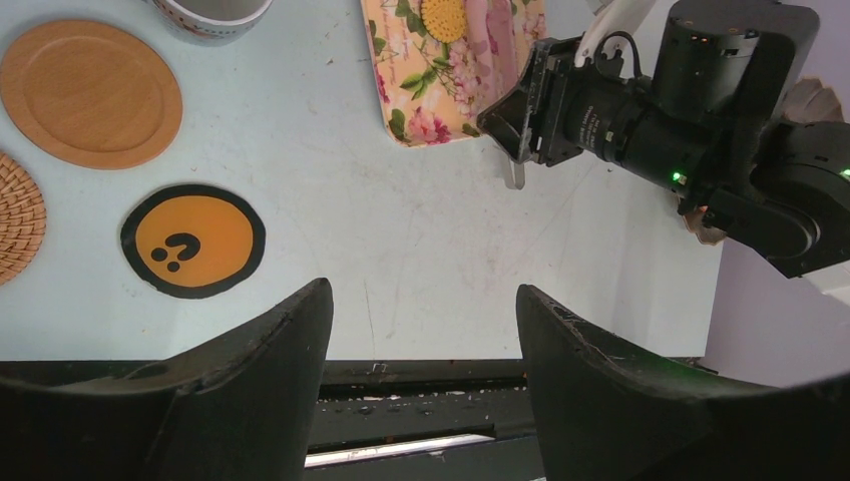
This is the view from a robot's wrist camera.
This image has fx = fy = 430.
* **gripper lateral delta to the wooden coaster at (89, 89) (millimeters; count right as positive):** -205
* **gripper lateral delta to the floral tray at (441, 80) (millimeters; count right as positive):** +16
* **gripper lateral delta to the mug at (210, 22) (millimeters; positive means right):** -112
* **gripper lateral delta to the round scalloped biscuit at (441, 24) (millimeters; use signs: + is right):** +16
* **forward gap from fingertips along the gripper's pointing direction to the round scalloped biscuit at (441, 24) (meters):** 0.33
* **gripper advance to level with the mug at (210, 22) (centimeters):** 15
